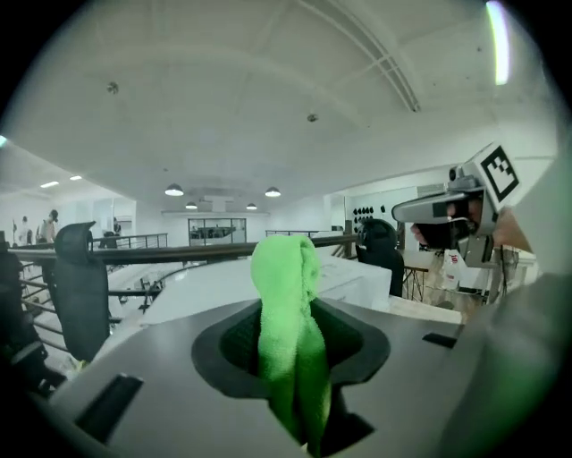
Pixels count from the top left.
1. Using depth, how far is the cloth located at (283, 313) from the spot at (374, 150)?
11.5ft
2. Tell me the depth offset from the cloth located at (283, 313) to the spot at (374, 150).
7.6ft
3. What's the camera's distance to the spot at (331, 153)?
10.9ft
4. Tell me the distance between the camera and the spot at (184, 134).
7.7ft
5. What's the range from the camera to the spot at (374, 214)?
14.5ft
6. Work out whether the spot at (374, 194) or the spot at (267, 347) is the more distant one.
the spot at (374, 194)
7. Does the gap between the lens and the spot at (332, 181) exceed 20ft?
no
8. What's the straight distance from the spot at (331, 153) over to the spot at (267, 347)?
13.4ft
